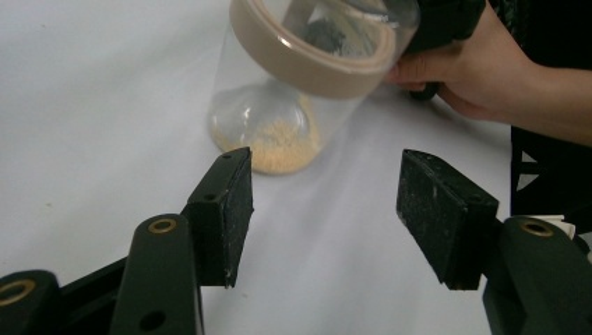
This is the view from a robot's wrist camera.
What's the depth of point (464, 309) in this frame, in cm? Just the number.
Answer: 20.0
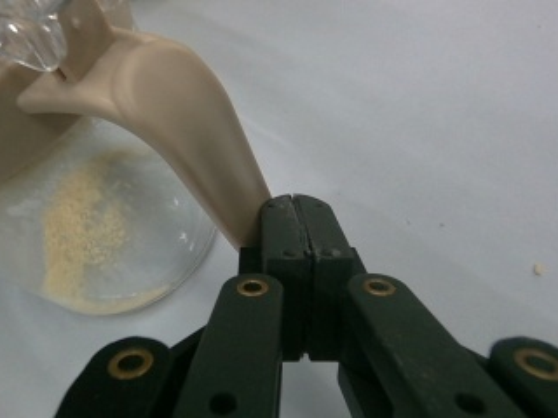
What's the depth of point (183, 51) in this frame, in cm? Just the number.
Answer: 6.6
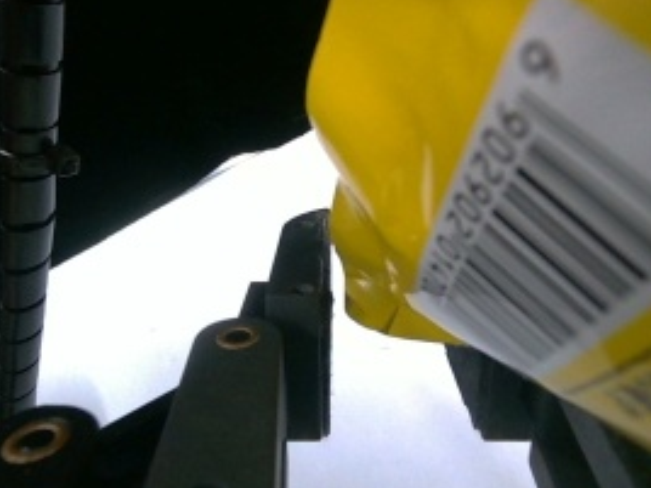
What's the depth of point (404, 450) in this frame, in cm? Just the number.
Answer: 21.7
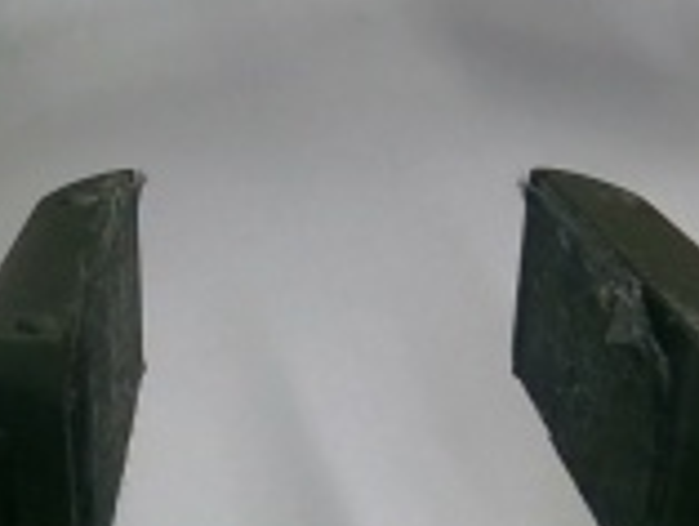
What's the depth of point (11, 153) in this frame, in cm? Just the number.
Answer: 25.9
